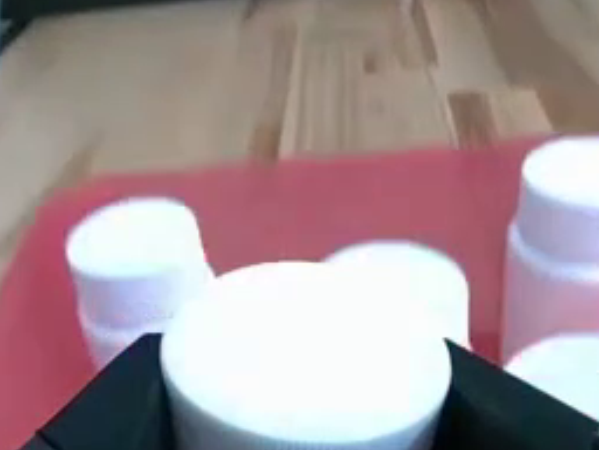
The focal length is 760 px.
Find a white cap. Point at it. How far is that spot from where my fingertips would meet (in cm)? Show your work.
Where the fingertips would meet: pixel (309, 370), depth ≈ 10.9 cm
White cap: pixel (307, 366), depth ≈ 8.9 cm
Forward = object depth − fingertip depth = 8.9 − 10.9 = -2.0 cm
Right of the fingertips ≈ -0.2 cm
Down from the fingertips ≈ -0.4 cm
Straight-line distance = √(forward² + right² + down²) = √((-2.0)² + (-0.2)² + (-0.4)²) = 2.0 cm
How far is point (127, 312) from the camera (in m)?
0.20
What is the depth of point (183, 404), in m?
0.09
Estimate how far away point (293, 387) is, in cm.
8.6
